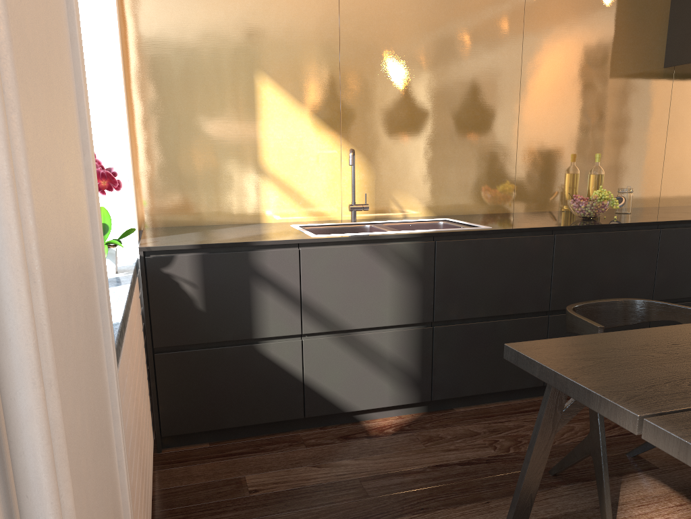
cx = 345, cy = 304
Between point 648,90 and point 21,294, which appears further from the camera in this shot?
point 648,90

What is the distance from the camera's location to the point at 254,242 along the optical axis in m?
2.46

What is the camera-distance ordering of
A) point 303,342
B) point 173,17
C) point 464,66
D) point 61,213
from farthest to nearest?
point 464,66 > point 173,17 > point 303,342 > point 61,213

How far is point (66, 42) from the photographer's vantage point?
99 cm

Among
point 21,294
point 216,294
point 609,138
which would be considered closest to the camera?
point 21,294

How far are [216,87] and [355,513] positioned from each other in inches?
82.9

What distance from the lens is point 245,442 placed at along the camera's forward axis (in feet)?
8.66

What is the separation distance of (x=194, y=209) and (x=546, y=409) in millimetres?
2035

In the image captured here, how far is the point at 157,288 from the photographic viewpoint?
7.88 feet

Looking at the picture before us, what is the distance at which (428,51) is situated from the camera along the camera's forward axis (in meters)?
3.21

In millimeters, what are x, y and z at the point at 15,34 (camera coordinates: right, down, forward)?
(-346, -283, 625)

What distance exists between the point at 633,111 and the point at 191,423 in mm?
3160

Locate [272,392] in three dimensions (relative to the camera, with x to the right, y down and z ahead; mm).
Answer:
(-324, 391, 2643)

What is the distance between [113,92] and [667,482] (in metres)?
2.66

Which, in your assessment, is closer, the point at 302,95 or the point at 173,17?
the point at 173,17

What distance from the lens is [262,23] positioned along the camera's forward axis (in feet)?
9.66

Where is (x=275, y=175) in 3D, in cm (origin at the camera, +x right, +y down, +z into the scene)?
(-37, -68, 313)

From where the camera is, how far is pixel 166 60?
2.86 meters

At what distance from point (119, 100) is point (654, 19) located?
123 inches

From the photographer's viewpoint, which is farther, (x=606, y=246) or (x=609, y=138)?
(x=609, y=138)

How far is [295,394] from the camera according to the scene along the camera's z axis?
105 inches

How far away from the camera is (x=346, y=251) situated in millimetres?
2594

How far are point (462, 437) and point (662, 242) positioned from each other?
4.90ft
